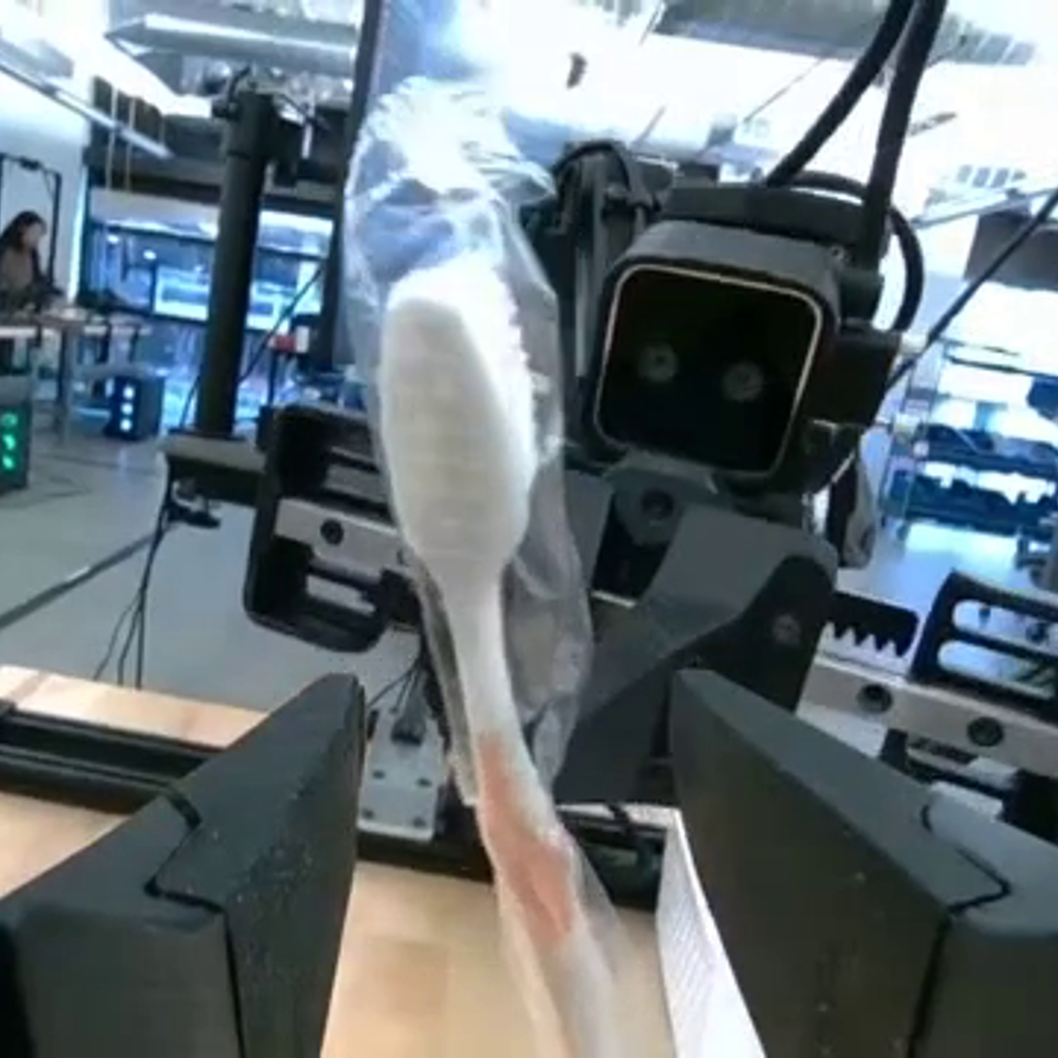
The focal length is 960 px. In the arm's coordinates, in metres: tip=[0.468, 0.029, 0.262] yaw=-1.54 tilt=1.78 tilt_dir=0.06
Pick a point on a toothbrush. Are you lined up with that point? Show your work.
Toothbrush: at (451, 377)
Where the gripper would land, going straight down: (510, 704)
Error right in the picture ≈ -0.012 m
Error up in the picture ≈ -0.013 m (measured parallel to the ground, though from here the point appears above the landing spot)
Picture right, in the arm's axes = (cos(yaw), sin(yaw)) = (cos(-1.54), sin(-1.54)) = (0.031, -1.000)
Picture up, in the arm's axes = (-sin(yaw), cos(yaw)) = (1.000, 0.031)
Move = error right × picture right + error up × picture up = -0.012 × (0.031, -1.000) + (-0.013) × (1.000, 0.031) = (-0.013, 0.012) m
Target = tip + move = (0.468, 0.029) + (-0.013, 0.012) = (0.455, 0.041) m
Distance to move = √((-0.013)² + 0.012²) = 0.018 m
Lined up (within 0.02 m)? 0.018 < 0.02, so yes
